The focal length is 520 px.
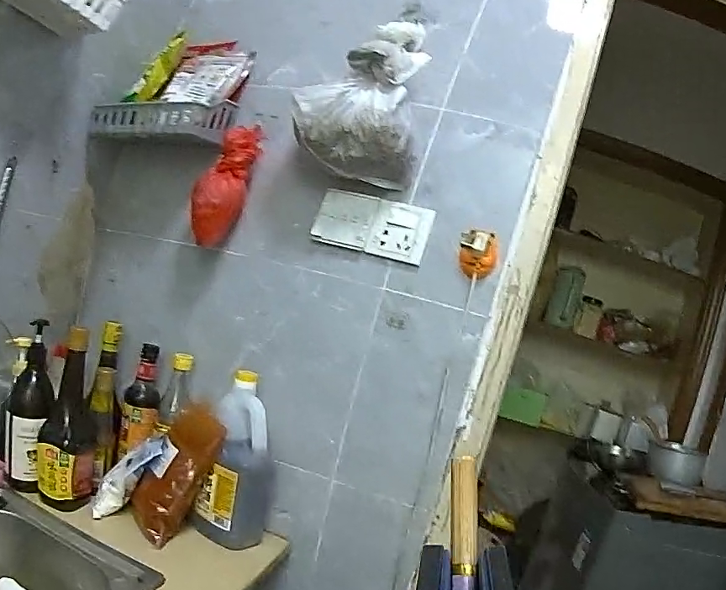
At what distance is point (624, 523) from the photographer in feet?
3.12

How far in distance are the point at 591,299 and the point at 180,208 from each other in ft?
5.49

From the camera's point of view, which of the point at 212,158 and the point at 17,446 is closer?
the point at 17,446

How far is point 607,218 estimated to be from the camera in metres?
1.99

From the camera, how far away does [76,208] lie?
2.762 feet

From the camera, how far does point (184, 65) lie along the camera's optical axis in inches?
32.13

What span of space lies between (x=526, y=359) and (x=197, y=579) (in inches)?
66.55

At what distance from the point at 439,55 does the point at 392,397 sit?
557 mm

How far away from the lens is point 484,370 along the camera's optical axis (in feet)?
2.40

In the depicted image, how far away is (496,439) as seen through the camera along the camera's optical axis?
1.97 meters

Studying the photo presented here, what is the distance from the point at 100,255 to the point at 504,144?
0.73m

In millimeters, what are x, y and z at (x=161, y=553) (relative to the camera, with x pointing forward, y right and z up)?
(616, -296, -332)

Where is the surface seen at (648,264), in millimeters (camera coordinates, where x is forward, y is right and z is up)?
(1911, 1151, 178)

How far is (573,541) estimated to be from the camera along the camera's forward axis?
3.676 ft

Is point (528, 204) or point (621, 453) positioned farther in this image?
point (621, 453)

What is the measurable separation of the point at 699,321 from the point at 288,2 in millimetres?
1821

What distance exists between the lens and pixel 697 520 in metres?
0.93

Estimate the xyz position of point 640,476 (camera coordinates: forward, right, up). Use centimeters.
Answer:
(117.9, 74.3, -46.6)

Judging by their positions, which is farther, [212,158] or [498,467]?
[498,467]

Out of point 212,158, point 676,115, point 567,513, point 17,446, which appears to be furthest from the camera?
point 676,115

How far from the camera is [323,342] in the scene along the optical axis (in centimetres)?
77.9

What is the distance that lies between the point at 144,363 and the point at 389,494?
452 millimetres

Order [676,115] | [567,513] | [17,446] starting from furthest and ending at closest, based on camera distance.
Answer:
[676,115]
[567,513]
[17,446]
